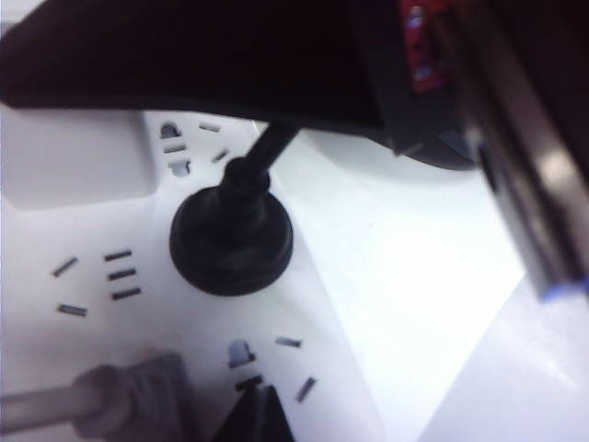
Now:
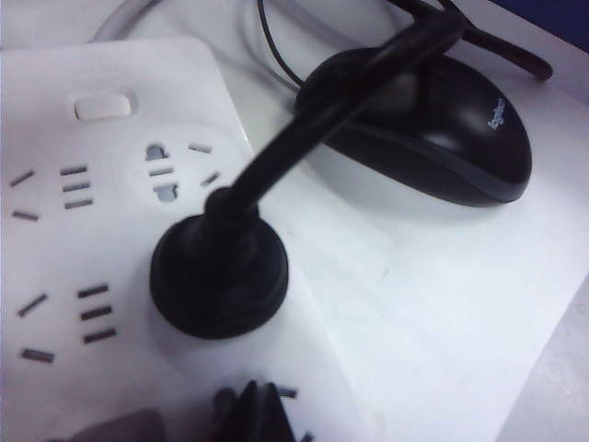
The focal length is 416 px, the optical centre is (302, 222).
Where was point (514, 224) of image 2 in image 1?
[488, 199]
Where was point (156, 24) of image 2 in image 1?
hidden
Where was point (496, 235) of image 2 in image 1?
[471, 208]
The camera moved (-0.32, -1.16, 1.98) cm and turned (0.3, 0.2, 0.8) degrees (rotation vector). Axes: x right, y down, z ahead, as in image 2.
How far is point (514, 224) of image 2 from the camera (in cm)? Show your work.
Same point in image 1: (488, 199)
Lens distortion: small
With the camera's turn undone = (488, 199) rotated by (-0.3, -0.2, -0.8) degrees = (486, 199)
Parallax in x = 486 − 514 = -28 px
Pixels from centre = 486 − 302 = 184 px
Depth = (focal length × move right − pixels from centre × move ahead) ÷ parallax = (416 × (-0.32) − 184 × 1.98) ÷ (-28) = (-133.12 − 364.32) ÷ (-28) = -497.44 ÷ (-28) = 17.8 cm
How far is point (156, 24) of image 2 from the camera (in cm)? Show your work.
Same point in image 1: hidden, so can't triangulate
Depth ≈ 19.1 cm
